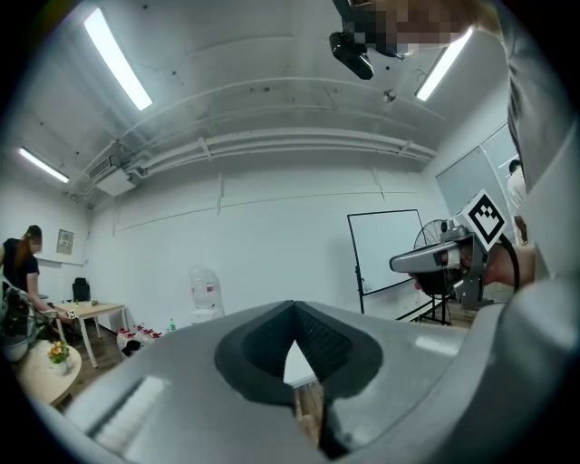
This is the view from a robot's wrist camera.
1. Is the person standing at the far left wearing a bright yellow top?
No, the top is dark.
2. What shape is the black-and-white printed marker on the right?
It is a square, tilted so that it looks like a diamond.
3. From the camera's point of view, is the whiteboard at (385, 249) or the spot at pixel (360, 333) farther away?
the whiteboard at (385, 249)
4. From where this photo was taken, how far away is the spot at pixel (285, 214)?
~1.70 metres
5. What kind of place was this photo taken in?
It was taken in a plain indoor room with white walls and tube lights on the ceiling.
